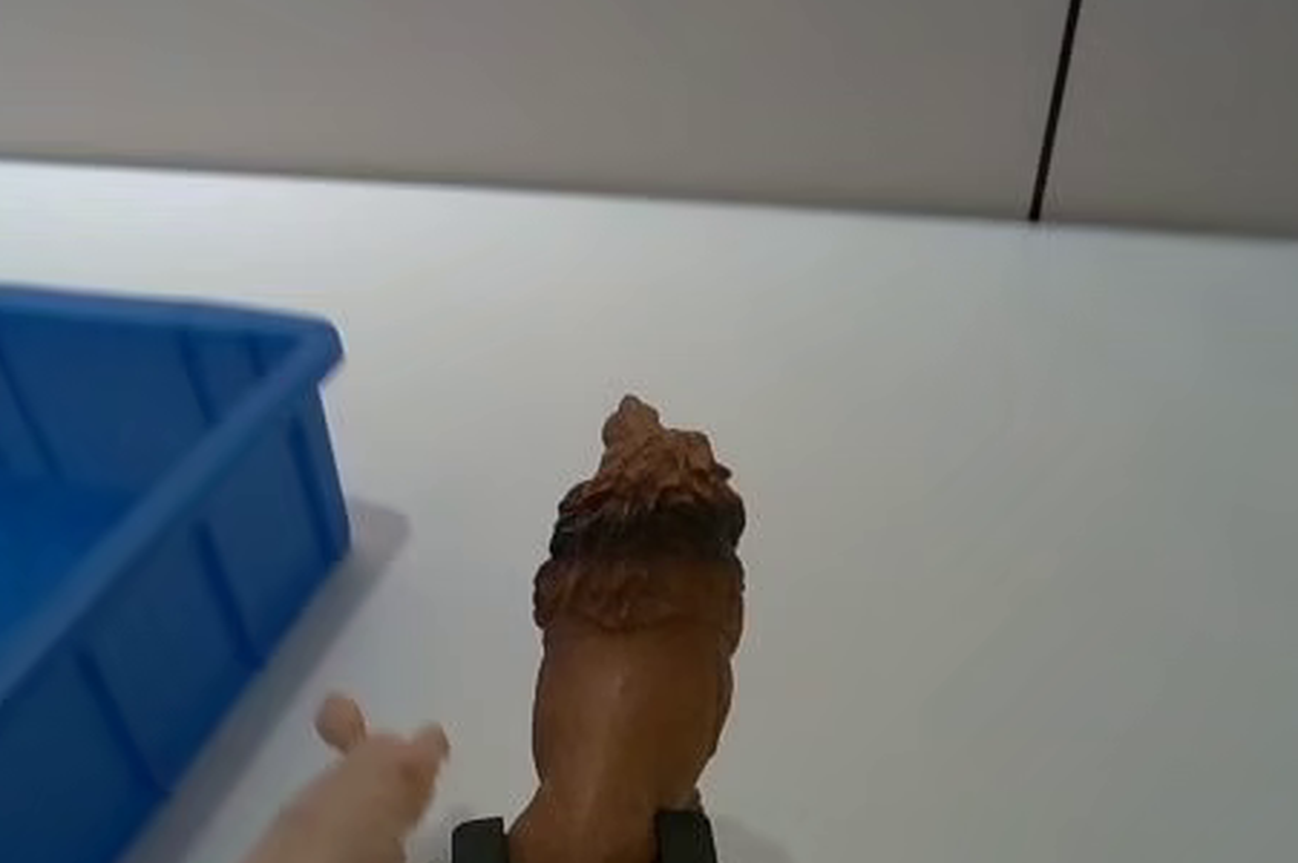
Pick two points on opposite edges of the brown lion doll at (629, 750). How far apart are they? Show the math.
True size ≈ 2.6 cm
Endpoints: (533, 741), (711, 758)
Apparent size = √((711 - 533)² + (758 - 741)²) = 179 px
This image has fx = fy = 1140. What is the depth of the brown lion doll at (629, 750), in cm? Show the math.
Distance = focal length · true size / apparent size = 1140 · 2.6 / 179 = 16.6 cm
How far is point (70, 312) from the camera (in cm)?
33.7
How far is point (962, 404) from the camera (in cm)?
38.7
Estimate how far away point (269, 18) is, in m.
0.541
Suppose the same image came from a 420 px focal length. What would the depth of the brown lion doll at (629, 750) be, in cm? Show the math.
Distance = focal length · true size / apparent size = 420 · 2.6 / 179 = 6.1 cm
